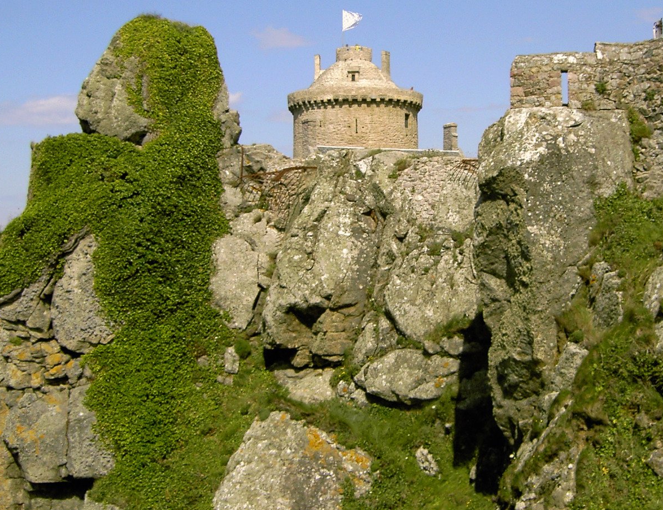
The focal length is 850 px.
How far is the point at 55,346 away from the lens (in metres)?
23.5

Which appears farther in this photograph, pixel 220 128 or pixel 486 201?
pixel 220 128

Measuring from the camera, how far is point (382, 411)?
69.9 feet

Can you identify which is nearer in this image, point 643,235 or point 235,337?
point 643,235

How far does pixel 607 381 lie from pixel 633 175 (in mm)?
5356

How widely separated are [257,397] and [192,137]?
7.70 m

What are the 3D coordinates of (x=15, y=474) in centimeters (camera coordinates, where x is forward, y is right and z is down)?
(2307, -811, 561)

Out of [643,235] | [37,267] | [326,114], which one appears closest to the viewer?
[643,235]

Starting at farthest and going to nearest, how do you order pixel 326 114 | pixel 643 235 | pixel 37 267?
pixel 326 114 > pixel 37 267 > pixel 643 235

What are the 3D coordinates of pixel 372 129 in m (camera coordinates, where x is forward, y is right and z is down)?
(31.40, 1.52, -4.67)

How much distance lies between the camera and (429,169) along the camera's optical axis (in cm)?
2378

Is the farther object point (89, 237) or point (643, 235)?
point (89, 237)

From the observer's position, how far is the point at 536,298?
602 inches

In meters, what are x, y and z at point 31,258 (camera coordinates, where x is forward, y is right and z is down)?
(23.31, -7.92, 0.07)

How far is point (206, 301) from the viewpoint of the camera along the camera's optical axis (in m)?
24.6

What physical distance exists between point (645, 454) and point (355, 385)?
35.3 feet

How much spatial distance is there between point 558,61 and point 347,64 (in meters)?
15.6

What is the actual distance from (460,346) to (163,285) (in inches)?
341

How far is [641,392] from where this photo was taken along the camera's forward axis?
40.7ft

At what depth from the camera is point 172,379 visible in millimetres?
23795

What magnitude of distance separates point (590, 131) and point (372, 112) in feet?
53.0

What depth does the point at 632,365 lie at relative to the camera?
500 inches

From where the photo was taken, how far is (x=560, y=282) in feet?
50.0
